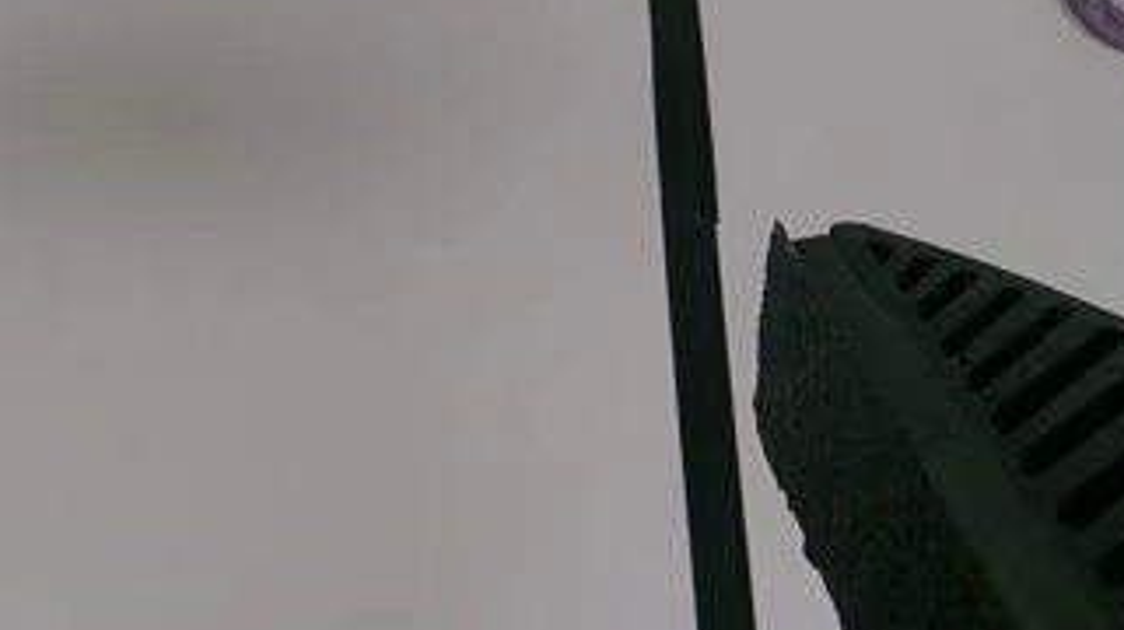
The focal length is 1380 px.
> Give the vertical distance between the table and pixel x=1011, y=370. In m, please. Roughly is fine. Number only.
0.35
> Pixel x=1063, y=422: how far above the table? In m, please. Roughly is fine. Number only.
0.35
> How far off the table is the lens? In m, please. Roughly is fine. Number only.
0.43
